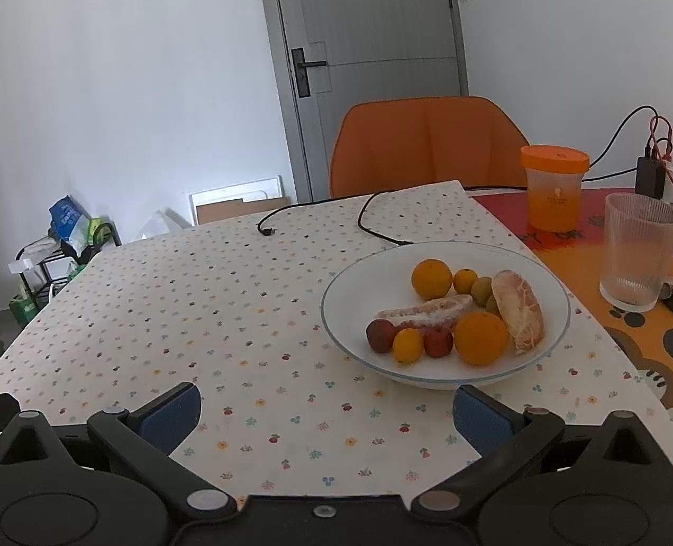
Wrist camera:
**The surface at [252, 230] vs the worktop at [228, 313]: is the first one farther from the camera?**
Yes

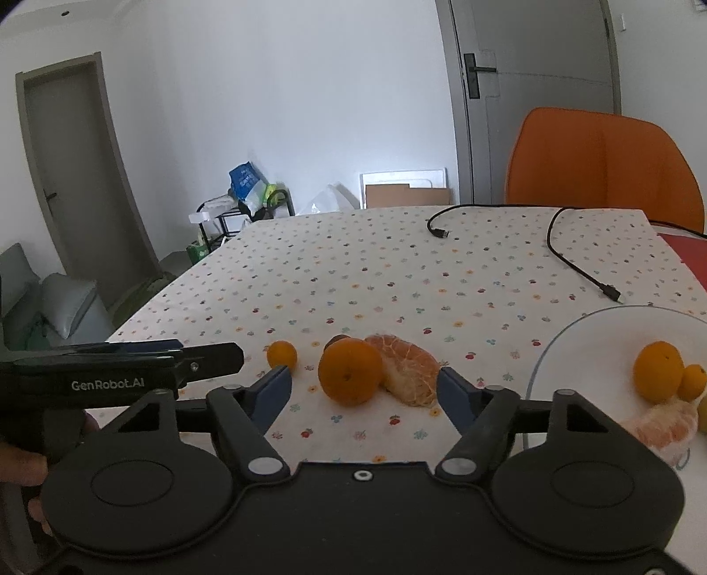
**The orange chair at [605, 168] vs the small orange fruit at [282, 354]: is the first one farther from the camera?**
Yes

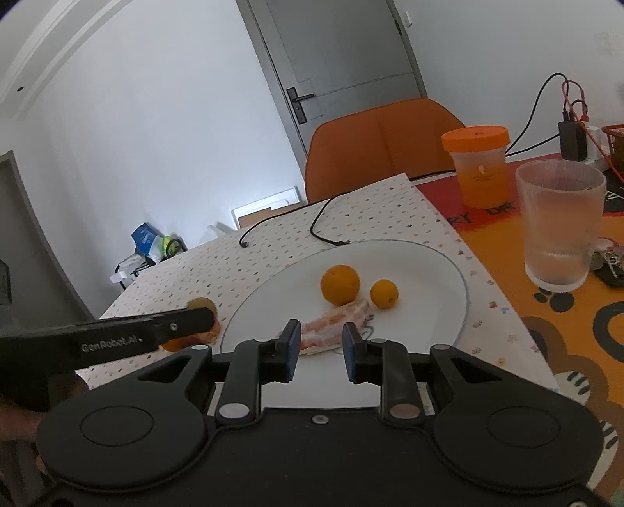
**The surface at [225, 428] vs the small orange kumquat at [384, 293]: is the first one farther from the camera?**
No

